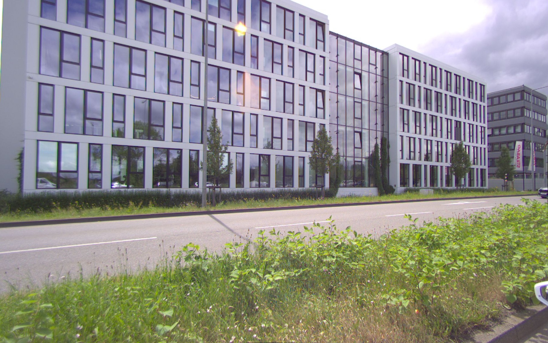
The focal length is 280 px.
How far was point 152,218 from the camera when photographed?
9.27 m

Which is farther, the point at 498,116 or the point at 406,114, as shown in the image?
the point at 498,116

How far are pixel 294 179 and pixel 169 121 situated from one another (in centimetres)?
1265

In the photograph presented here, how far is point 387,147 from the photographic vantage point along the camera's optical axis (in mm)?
37394

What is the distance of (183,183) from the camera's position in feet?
73.2

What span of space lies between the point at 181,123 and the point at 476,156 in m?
48.8

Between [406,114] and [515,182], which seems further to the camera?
[515,182]

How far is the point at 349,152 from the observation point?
126 ft

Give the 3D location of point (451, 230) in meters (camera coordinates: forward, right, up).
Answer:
(5.47, 3.42, -1.07)

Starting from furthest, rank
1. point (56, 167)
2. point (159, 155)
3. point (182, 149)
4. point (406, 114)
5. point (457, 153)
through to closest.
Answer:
1. point (406, 114)
2. point (457, 153)
3. point (159, 155)
4. point (182, 149)
5. point (56, 167)

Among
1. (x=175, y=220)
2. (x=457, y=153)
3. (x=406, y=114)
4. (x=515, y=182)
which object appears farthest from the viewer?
(x=515, y=182)

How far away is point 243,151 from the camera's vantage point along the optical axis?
82.3 feet

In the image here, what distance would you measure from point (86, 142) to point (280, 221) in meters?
16.7

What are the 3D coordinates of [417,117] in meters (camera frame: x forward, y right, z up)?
(39.62, 19.87, 7.58)

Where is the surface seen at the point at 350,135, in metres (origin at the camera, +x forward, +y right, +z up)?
(38.60, 10.16, 4.96)

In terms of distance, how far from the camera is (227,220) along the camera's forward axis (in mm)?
9168

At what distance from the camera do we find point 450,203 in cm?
1538

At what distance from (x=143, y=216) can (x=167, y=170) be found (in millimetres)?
12727

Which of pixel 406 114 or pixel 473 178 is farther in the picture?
pixel 473 178

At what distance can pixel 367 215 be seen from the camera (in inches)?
413

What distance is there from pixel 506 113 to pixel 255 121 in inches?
2689

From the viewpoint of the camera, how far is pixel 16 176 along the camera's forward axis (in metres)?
17.8

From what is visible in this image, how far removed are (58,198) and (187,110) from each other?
33.9ft
